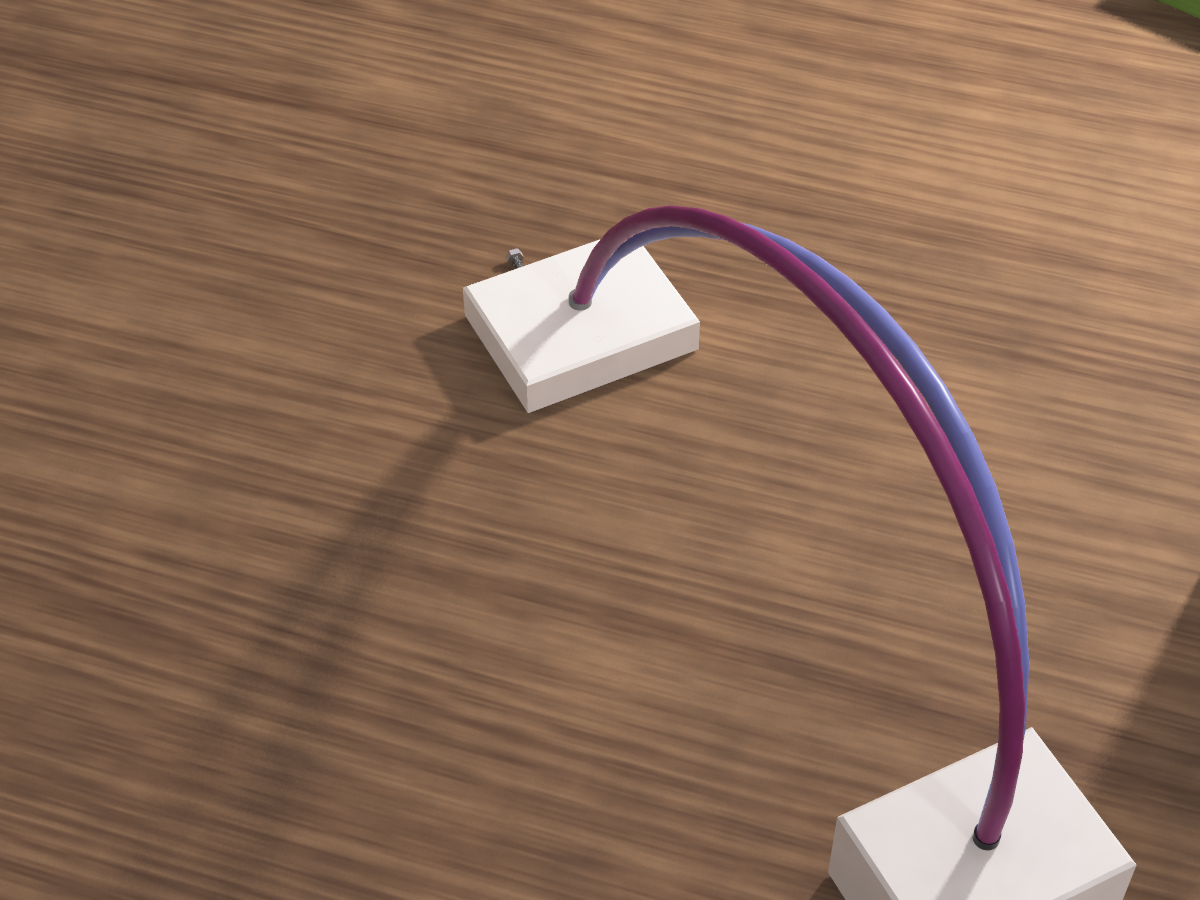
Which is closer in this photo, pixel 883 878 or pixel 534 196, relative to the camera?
pixel 883 878

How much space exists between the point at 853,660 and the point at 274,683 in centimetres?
29.9

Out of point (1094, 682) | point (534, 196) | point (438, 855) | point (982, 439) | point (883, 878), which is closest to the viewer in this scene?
point (883, 878)

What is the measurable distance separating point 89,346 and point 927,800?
1.871 ft

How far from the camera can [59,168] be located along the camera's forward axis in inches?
50.76

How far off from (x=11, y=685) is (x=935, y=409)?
1.648 feet

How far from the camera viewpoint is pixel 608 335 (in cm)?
115.2

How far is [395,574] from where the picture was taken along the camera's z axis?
1.075 meters

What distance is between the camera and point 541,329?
1156mm

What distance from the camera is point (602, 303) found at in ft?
3.836

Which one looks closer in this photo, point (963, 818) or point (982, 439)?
point (963, 818)

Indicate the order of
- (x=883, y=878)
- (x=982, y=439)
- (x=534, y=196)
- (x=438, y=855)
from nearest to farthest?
1. (x=883, y=878)
2. (x=438, y=855)
3. (x=982, y=439)
4. (x=534, y=196)

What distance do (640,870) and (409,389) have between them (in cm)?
33.8

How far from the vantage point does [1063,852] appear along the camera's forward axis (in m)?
0.902

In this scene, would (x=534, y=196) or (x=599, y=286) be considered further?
(x=534, y=196)

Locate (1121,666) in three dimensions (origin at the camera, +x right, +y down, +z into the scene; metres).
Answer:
(0.269, 0.112, 1.034)

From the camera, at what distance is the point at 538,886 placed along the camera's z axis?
3.130ft

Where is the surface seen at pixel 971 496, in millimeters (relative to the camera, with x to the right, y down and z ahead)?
(149, 19, 805)

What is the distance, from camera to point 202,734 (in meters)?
1.010

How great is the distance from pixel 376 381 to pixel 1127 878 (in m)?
0.508

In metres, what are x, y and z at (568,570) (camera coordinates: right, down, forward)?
(-0.017, 0.065, 1.076)

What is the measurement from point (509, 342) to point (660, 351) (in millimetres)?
88

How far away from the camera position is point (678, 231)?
40.78 inches
